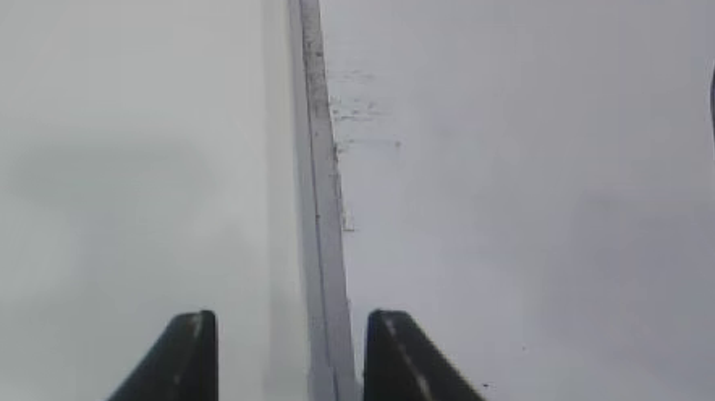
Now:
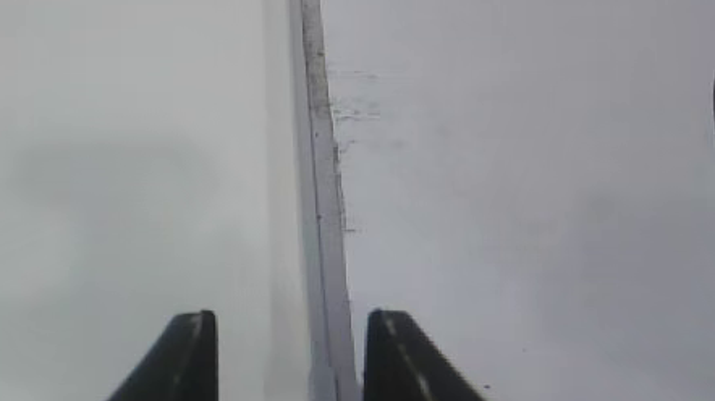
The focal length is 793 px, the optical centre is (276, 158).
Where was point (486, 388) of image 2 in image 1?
[484, 387]
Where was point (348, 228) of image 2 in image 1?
[347, 228]
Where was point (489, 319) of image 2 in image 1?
[487, 318]
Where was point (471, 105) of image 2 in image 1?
[470, 105]
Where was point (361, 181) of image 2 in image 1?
[360, 181]
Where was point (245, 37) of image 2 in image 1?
[244, 38]
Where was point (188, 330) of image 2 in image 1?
on the gripper
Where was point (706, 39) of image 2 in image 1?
[703, 39]
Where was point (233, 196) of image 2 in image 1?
[233, 196]
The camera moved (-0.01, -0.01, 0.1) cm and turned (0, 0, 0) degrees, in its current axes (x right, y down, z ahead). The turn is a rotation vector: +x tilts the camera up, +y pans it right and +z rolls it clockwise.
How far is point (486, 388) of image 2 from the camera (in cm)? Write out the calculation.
In image 1: (484, 387)
Lens distortion: small
Without the rotation = (484, 387) rotated by (0, 0, 0) degrees = (484, 387)
Disparity in x = 484 - 486 = -2 px, too small to triangulate
Depth by eye ≈ 32.6 cm
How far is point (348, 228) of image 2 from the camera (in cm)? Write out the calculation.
In image 1: (347, 228)
Lens distortion: small
Without the rotation = (347, 228) rotated by (0, 0, 0) degrees = (347, 228)
Disparity in x = 347 - 348 = -1 px, too small to triangulate
Depth by eye ≈ 37.4 cm
